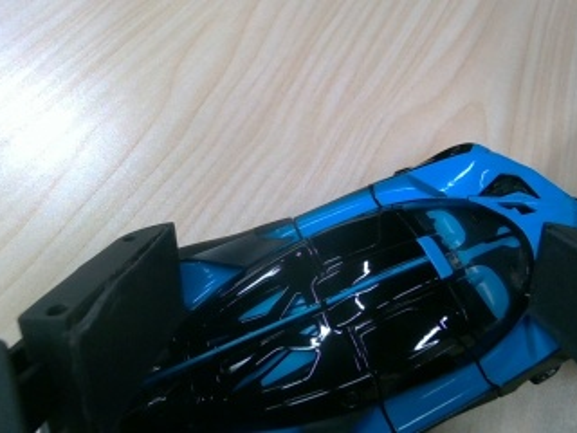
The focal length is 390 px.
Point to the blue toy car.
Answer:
(368, 296)

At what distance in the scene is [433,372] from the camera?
8.5 cm

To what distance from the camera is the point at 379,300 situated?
8.6 centimetres

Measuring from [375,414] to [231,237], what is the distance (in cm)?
5.6

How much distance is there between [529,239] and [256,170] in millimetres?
95

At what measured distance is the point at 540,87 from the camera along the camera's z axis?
0.541 ft

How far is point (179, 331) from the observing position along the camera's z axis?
8.5 centimetres

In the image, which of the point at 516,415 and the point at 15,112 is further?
the point at 15,112

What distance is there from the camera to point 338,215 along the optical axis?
111 mm

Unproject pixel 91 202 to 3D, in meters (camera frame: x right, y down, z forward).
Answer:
(-0.072, -0.005, 0.149)

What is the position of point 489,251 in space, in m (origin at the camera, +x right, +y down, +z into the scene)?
(0.054, 0.009, 0.101)

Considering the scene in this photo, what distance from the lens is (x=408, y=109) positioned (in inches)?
6.39

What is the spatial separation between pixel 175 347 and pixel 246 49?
0.150m

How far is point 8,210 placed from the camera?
149 mm

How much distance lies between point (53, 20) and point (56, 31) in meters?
0.010

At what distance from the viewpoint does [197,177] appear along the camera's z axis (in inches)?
5.95

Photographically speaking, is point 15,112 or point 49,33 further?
point 49,33

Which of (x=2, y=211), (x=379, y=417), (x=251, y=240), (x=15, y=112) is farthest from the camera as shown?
(x=15, y=112)
